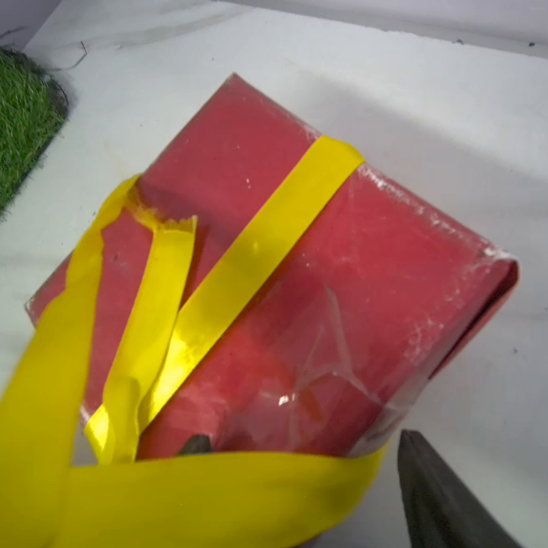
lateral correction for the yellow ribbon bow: left
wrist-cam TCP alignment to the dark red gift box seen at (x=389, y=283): right 2 cm, up 4 cm
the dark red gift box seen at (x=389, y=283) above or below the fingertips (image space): above
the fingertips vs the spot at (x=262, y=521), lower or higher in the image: higher
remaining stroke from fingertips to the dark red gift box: 2 cm
